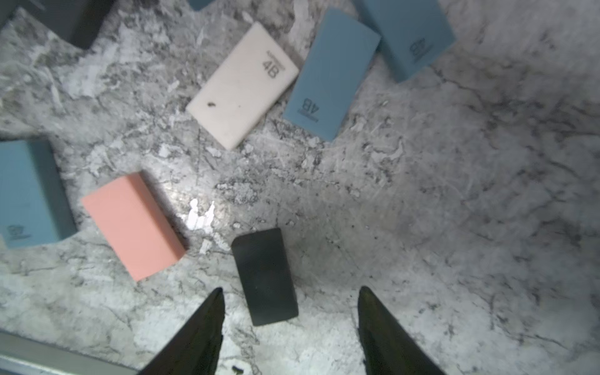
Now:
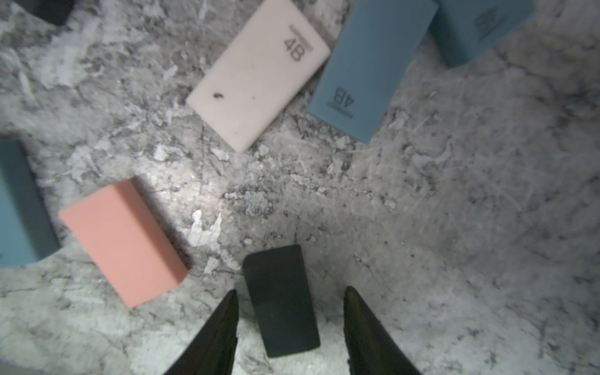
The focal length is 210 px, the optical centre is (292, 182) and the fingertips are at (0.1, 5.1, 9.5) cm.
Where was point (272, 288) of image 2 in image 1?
[257, 267]
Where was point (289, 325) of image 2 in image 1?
[272, 300]
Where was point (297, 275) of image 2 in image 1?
[278, 255]
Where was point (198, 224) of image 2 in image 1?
[194, 211]
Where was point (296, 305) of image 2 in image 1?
[277, 280]
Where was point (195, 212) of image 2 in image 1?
[192, 201]
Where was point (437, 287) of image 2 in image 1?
[399, 265]
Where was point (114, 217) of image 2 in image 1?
[126, 203]
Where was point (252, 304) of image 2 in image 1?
[240, 281]
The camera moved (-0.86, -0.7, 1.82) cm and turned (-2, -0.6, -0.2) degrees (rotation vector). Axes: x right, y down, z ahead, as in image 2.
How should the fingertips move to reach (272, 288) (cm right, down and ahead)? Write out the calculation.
In image 1: (257, 267)
Lens distortion: small
With the camera's turn undone = (257, 267) rotated by (2, 0.6, 0.2) degrees = (259, 258)
Parallax in y = 258 - 288 = -30 px
Pixels from centre = 258 - 182 = 76 px
Depth = (focal length · move down - pixels from centre · move ahead) / parallax = (210 · (-0.7) - 76 · 1.82) / (-30) = (-147 - 138.32) / (-30) = -285.32 / (-30) = 9.5 cm
Right of the camera ≈ -0.9 cm
Down from the camera ≈ 4.5 cm
From the fingertips = (right, down, depth) - fingertips = (-0.9, 4.5, 9.5) - (0.1, 5.1, 9.5) = (-1.0, -0.6, 0.0) cm
Would the fingertips close on that exact spot? yes
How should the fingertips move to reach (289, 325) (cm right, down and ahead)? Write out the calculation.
In image 1: (272, 300)
Lens distortion: small
With the camera's turn undone = (272, 300) rotated by (2, 0.6, 0.2) degrees = (274, 290)
Parallax in y = 290 - 325 = -35 px
Pixels from centre = 290 - 182 = 108 px
Depth = (focal length · move down - pixels from centre · move ahead) / parallax = (210 · (-0.7) - 108 · 1.82) / (-35) = (-147 - 196.56) / (-35) = -343.56 / (-35) = 9.8 cm
Right of the camera ≈ -0.1 cm
Down from the camera ≈ 6.3 cm
From the fingertips = (right, down, depth) - fingertips = (-0.1, 6.3, 9.8) - (0.1, 5.1, 9.5) = (-0.2, 1.2, 0.3) cm
Would the fingertips close on that exact spot? maybe
